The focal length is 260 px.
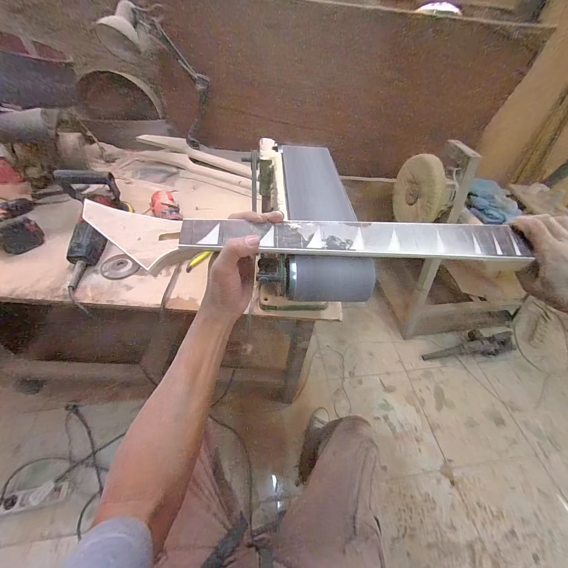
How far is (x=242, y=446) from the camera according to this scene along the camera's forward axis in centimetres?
101.6

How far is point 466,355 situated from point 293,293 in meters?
1.385

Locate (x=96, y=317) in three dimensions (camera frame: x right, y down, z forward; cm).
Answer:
(-40.6, 7.2, 56.9)

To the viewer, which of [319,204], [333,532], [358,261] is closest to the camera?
[358,261]

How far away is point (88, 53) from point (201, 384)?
4.642 feet

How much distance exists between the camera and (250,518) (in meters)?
0.887

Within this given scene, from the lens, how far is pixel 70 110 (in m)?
0.926

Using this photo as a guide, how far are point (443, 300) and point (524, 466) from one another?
2.683 ft

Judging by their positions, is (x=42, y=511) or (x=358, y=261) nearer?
(x=358, y=261)

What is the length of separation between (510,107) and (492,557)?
196.4 cm

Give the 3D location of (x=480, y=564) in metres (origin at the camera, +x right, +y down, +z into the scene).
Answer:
(0.628, 0.897, 0.841)

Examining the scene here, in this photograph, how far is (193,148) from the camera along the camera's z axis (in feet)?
3.455

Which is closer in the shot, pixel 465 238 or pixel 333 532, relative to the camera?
pixel 465 238

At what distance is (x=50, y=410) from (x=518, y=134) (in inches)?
99.20

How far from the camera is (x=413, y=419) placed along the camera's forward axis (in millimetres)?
1123

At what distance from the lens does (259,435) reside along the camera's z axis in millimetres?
1058

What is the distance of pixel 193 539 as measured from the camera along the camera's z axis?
0.450 m

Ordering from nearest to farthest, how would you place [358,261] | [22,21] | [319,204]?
[358,261] < [319,204] < [22,21]

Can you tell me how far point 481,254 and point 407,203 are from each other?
2.444 feet

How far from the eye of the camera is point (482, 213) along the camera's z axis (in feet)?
3.465

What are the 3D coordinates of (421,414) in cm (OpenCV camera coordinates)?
(59.8, 56.8, 114.2)

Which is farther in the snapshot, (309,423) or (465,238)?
(309,423)

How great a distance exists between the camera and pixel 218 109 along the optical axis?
3.327 ft
